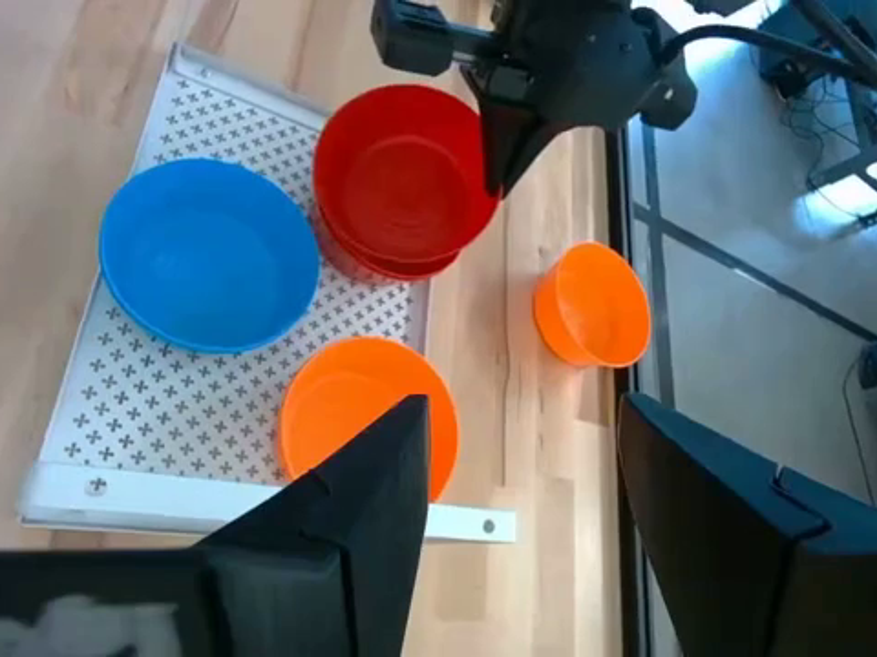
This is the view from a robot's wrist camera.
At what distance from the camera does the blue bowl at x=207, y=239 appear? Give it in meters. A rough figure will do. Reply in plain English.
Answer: The camera is separated from the blue bowl at x=207, y=239 by 0.38 meters.
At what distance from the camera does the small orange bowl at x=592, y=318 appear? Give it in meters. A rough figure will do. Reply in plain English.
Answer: The camera is separated from the small orange bowl at x=592, y=318 by 0.59 meters.
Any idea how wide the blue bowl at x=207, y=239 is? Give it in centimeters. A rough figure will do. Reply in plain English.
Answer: To fit around the blue bowl at x=207, y=239, the fingers should spread 12 centimeters.
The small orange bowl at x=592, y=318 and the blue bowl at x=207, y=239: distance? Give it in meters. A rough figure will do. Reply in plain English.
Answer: distance from the small orange bowl at x=592, y=318 to the blue bowl at x=207, y=239 is roughly 0.35 meters
